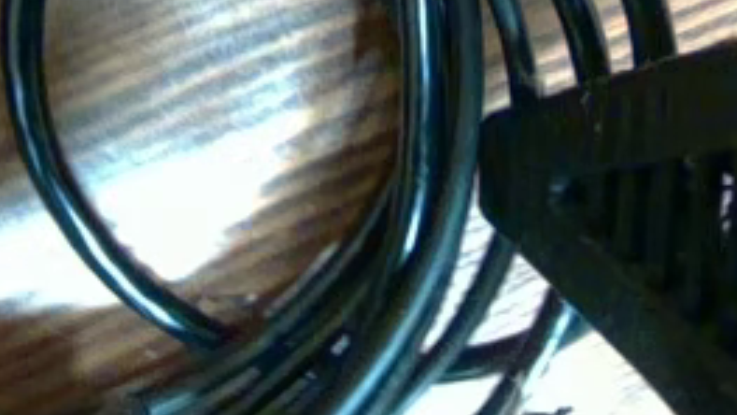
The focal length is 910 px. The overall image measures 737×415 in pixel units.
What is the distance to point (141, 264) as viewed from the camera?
0.13 m

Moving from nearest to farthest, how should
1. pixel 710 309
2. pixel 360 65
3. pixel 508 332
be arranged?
pixel 710 309
pixel 360 65
pixel 508 332

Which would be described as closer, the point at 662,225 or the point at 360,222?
the point at 662,225

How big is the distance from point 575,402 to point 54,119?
0.348ft

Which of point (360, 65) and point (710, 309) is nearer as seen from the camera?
point (710, 309)

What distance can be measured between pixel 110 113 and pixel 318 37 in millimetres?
30

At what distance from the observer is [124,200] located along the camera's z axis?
124mm

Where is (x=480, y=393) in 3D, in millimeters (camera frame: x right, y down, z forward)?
(19, 32, 160)

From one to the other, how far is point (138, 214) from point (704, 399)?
75mm

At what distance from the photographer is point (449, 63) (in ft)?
0.42

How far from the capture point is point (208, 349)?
0.13 metres

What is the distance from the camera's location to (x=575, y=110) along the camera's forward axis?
0.11 metres

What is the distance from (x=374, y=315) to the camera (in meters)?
0.13

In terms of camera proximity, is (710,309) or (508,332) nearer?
(710,309)

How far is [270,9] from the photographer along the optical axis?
0.404 feet

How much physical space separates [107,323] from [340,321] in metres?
0.03

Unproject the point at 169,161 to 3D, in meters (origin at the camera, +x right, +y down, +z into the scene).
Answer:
(-0.027, -0.006, 0.125)

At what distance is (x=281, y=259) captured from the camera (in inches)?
5.37

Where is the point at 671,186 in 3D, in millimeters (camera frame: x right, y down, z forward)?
(31, -2, 96)

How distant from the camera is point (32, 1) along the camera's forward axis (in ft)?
0.35

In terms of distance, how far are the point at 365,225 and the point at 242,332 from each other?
0.078 ft

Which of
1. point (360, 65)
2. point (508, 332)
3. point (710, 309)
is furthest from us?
point (508, 332)

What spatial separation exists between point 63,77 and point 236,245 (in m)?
0.04
